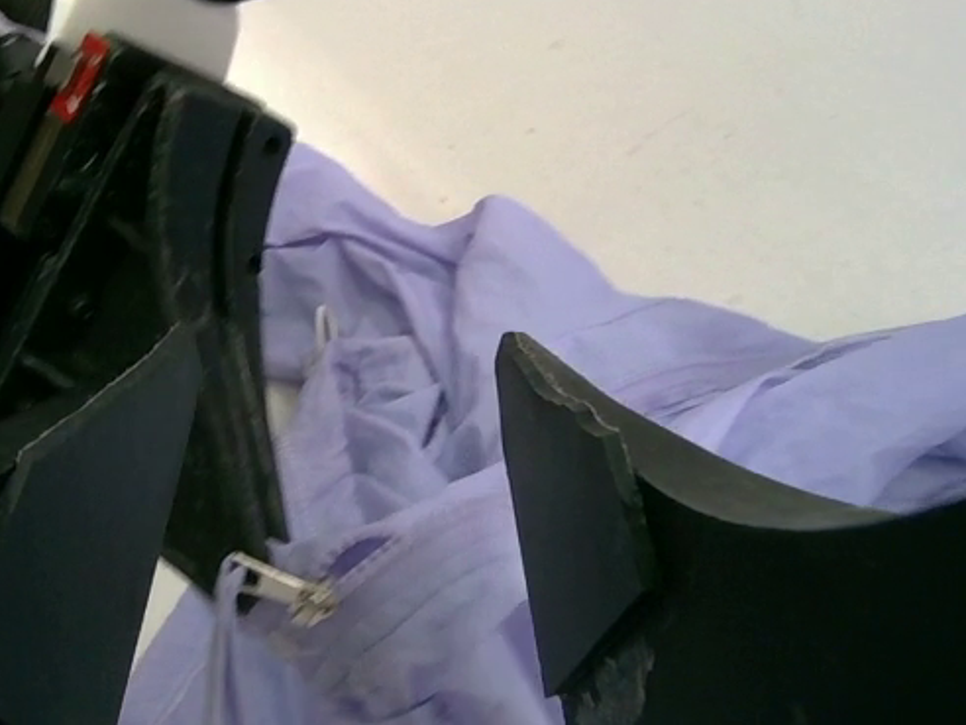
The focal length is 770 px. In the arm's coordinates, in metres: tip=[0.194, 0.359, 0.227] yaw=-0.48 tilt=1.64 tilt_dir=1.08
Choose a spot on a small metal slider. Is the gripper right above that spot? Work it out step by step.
Small metal slider: pixel (309, 598)
Spot straight below the gripper: (416, 671)
Offset right in the image ≈ -0.016 m
Offset up in the image ≈ -0.026 m (measured parallel to the ground, though from here the point appears above the landing spot)
Image right, in the arm's axes = (cos(yaw), sin(yaw)) = (cos(-0.48), sin(-0.48)) = (0.887, -0.462)
Image up, in the arm's axes = (-sin(yaw), cos(yaw)) = (0.462, 0.887)
Move = offset right × image right + offset up × image up = -0.016 × (0.887, -0.462) + (-0.026) × (0.462, 0.887) = (-0.026, -0.016) m
New position = tip + move = (0.194, 0.359) + (-0.026, -0.016) = (0.168, 0.343) m
Length of the move = √((-0.026)² + (-0.016)²) = 0.031 m
Lined up (within 0.02 m)? 0.031 ≥ 0.02, so no
